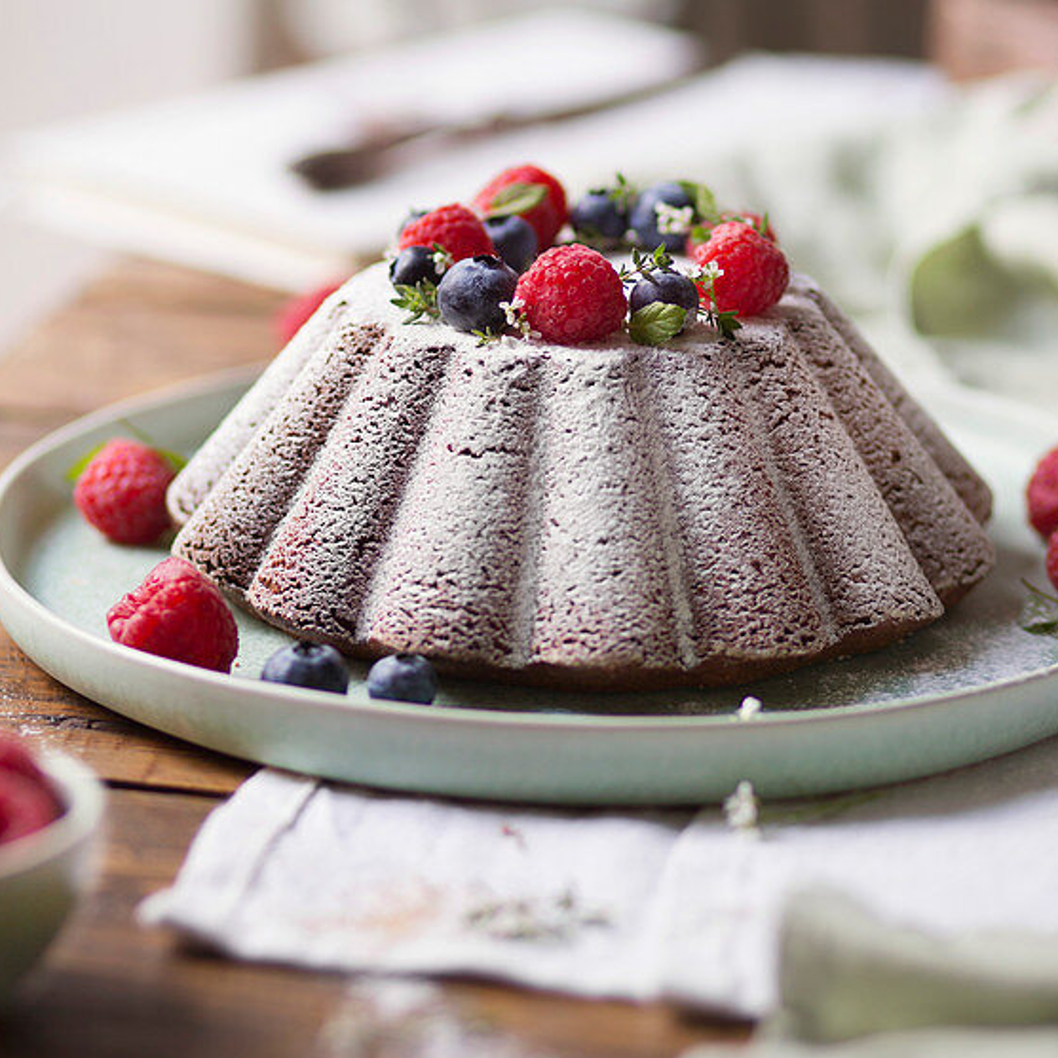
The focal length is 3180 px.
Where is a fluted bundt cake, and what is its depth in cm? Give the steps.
Location: (585, 496)
Endpoints: (177, 485), (986, 510)
Size in the image = sqrt((986 - 177)^2 + (510 - 485)^2) = 809 px
Actual size: about 19.0 cm
Distance = focal length * actual size / size in the image = 3180 * 19.0 / 809 = 74.7 cm
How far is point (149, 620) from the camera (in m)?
0.72
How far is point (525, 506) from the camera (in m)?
0.74
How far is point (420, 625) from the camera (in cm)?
72.5
